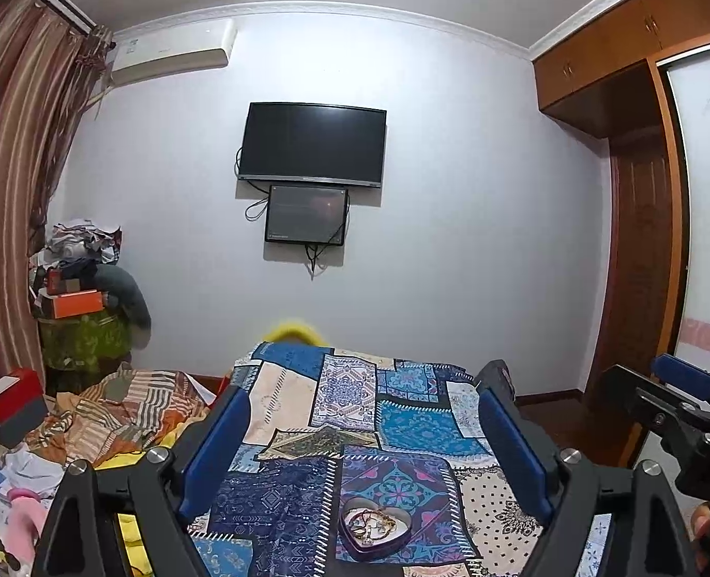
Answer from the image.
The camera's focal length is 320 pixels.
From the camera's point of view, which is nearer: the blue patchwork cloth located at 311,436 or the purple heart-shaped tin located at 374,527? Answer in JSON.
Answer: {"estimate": "purple heart-shaped tin"}
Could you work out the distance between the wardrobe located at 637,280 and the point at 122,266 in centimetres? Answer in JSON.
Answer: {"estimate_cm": 324}
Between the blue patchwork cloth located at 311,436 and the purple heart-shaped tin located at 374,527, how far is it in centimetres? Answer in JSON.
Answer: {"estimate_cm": 35}
